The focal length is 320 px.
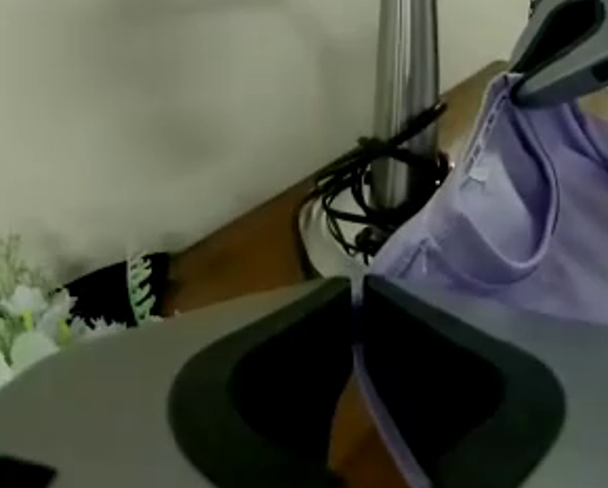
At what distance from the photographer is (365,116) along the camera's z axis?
30.8 centimetres

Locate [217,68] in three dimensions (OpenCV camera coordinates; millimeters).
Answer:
(-63, -115, 192)

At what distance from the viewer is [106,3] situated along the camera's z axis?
131 millimetres

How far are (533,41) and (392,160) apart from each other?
158 mm

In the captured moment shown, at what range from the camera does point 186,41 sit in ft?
0.555

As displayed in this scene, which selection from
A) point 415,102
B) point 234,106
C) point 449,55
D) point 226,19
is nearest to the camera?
point 415,102

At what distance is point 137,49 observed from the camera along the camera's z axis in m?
0.157

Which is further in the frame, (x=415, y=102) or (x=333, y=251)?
(x=333, y=251)

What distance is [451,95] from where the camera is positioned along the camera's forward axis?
0.377m

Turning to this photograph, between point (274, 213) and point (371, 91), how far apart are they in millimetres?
160

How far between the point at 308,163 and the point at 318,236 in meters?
0.101

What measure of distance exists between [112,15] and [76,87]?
1.81 inches

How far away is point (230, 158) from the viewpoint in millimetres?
240

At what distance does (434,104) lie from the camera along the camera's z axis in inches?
5.67

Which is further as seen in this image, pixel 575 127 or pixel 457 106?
pixel 457 106

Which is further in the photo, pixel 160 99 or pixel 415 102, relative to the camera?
pixel 160 99

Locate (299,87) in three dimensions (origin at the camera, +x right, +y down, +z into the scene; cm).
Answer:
(-0.6, -12.7, 24.0)

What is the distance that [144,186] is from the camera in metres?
0.212

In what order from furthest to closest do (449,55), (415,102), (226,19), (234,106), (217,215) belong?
(449,55), (217,215), (234,106), (226,19), (415,102)

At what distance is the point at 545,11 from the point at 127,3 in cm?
29.4

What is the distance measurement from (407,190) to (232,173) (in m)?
0.142

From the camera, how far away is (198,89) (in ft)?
0.636

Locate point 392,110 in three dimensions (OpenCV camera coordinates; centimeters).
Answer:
(4.5, -6.6, 14.7)
